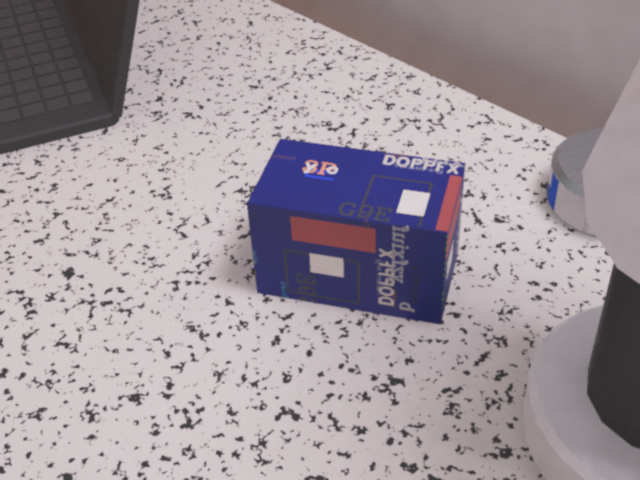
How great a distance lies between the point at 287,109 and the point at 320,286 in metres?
0.22

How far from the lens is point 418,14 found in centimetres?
80.6

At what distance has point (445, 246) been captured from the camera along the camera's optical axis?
51.0 cm

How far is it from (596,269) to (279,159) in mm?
212

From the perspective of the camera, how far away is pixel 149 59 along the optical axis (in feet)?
2.61

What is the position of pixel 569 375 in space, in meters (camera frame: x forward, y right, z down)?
(0.478, 0.129, 0.070)

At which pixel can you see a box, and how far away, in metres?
(357,229), 0.520 metres

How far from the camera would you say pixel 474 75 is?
31.27 inches

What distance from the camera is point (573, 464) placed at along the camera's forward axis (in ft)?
1.45

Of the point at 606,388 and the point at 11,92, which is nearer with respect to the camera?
the point at 606,388

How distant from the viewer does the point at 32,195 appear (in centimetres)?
66.2

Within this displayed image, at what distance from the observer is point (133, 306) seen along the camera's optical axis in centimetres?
57.5

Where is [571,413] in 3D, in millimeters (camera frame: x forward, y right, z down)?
(460, 125, 86)

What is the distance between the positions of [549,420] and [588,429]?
0.74 inches

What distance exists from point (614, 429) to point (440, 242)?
0.13 meters

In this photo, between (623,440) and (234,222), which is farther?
(234,222)

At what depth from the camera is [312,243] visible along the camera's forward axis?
537mm

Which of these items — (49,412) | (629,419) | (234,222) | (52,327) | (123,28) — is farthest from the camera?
(123,28)
